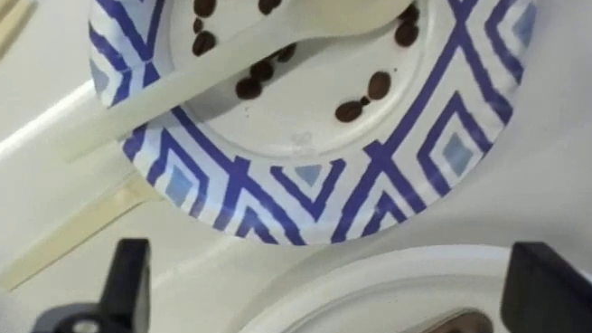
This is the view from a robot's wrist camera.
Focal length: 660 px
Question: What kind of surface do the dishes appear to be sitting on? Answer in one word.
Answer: Table

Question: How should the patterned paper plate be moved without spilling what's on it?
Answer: Keep it level and move slowly.

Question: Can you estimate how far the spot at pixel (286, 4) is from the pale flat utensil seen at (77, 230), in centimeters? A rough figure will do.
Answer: ~13 centimeters

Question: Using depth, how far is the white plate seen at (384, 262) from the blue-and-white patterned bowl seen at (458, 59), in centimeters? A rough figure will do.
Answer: ~9 centimeters

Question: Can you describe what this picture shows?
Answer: A pale plastic spoon rests across a blue-and-white patterned plate holding small dark brown beans, with another white dish and the dark tips of a gripper at the bottom.

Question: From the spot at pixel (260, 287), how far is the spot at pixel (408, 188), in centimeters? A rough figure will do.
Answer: ~9 centimeters

